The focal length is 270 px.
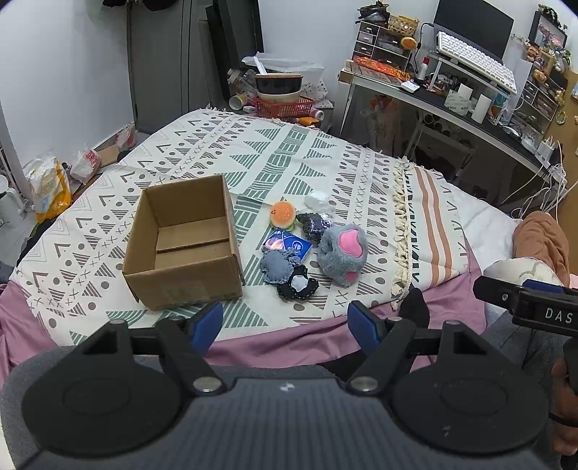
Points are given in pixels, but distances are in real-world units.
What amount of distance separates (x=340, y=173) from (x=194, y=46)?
3.958 ft

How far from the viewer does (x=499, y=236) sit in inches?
25.59

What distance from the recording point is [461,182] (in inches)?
39.75

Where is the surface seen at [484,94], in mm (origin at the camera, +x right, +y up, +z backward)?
(928, 687, -861)

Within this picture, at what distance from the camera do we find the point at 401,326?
91 mm

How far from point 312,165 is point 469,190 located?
0.854m

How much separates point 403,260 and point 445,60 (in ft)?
2.607

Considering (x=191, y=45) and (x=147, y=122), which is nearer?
(x=191, y=45)

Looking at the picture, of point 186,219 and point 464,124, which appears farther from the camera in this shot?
point 464,124

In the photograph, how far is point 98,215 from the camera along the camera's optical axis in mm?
506

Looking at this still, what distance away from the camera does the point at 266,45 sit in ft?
3.466

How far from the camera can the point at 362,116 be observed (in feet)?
3.598

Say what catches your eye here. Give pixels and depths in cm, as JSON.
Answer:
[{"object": "orange burger toy", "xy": [283, 213], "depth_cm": 50.8}, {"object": "white wad", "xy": [316, 198], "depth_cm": 55.4}, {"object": "purple sheet", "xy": [289, 344], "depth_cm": 37.9}, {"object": "dark sequin pouch", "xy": [313, 223], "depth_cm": 50.0}, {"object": "cluttered desk", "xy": [452, 104], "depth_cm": 65.3}, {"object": "blue packet", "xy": [287, 245], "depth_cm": 47.2}]

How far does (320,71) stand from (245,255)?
833 mm

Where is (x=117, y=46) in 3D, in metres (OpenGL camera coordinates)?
(-1.071, 1.233, -1.106)

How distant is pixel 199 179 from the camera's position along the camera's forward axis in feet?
1.501

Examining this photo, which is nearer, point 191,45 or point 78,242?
point 78,242

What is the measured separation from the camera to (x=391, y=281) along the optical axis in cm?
46.8
